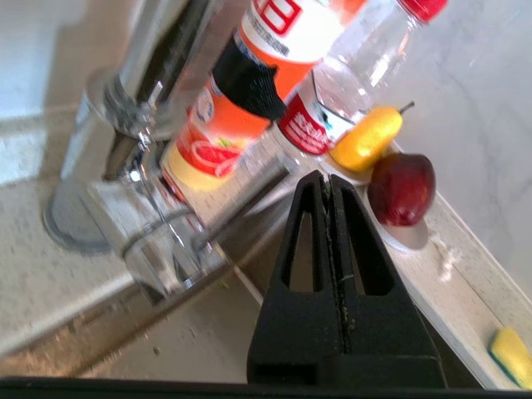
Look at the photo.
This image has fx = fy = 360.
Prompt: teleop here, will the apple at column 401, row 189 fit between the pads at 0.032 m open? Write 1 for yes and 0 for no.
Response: 0

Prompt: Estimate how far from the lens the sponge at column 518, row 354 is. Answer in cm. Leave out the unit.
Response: 39.9

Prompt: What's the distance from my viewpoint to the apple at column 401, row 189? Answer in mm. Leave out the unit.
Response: 390

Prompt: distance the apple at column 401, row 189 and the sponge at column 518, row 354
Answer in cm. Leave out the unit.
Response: 23.2

